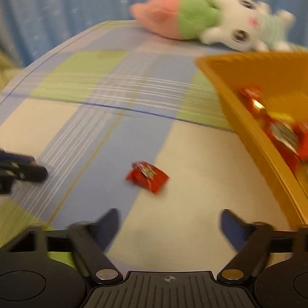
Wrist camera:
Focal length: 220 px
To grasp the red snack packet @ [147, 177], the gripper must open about 2 cm.
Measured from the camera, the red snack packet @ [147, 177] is 20 cm away.
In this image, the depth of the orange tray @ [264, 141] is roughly 14 cm.
